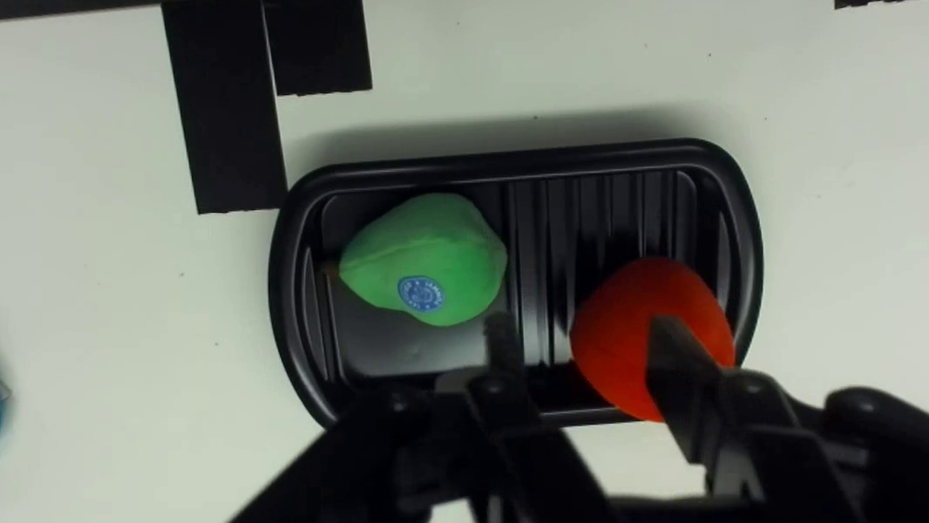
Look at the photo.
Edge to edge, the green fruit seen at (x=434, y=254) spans 6.9 centimetres.
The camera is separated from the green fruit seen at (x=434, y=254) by 28.9 centimetres.
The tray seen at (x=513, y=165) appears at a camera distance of 31.6 centimetres.
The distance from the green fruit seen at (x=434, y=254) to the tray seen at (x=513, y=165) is 6.5 centimetres.
